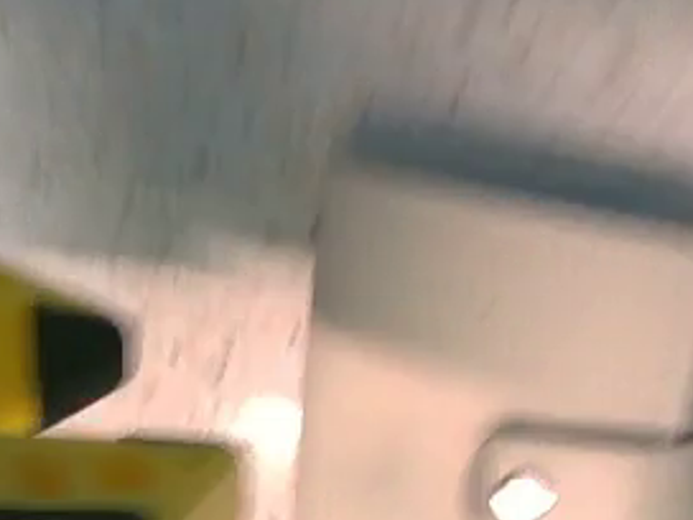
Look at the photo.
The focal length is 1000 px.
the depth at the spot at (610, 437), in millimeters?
roughly 180 millimeters
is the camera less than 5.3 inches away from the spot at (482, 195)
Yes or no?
no
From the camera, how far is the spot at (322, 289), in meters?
roughly 0.207 meters
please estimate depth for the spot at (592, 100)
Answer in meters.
roughly 0.186 meters
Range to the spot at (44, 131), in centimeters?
roughly 25.2 centimeters
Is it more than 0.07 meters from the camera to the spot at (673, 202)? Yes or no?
yes
